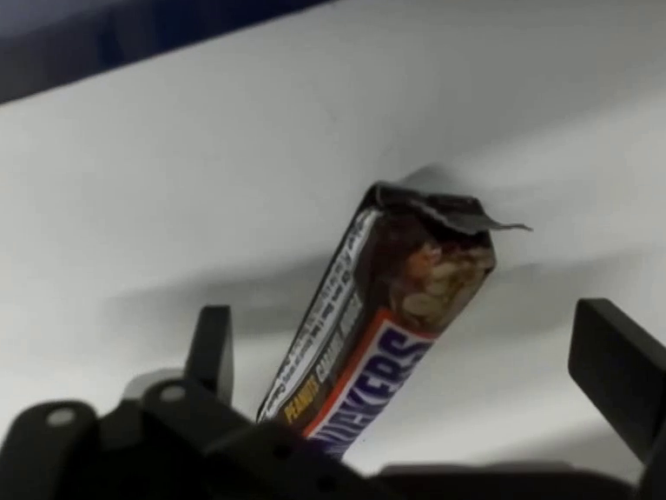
Measured from the camera, the closer of the spot at [389, 440] and the bar at pixel [372, 340] is the bar at pixel [372, 340].
Along the camera's viewing axis, the spot at [509, 328] is 8.0 in out.
Of the pair the spot at [276, 118] and the spot at [535, 358], the one farther out is the spot at [535, 358].
The camera's distance to the spot at [283, 273] comes out to 6.3 in.
